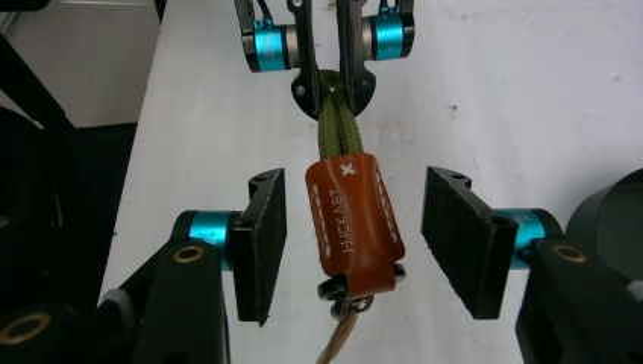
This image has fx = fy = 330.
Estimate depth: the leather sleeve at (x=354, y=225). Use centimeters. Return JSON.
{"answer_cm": 8.9}

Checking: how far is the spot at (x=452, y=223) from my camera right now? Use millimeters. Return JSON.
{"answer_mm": 87}

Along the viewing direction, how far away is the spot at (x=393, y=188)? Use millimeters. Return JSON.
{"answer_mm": 241}

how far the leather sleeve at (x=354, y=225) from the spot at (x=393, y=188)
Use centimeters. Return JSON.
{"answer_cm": 15.8}

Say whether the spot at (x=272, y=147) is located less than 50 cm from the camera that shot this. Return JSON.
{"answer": true}

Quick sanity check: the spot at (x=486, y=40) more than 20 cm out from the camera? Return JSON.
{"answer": true}

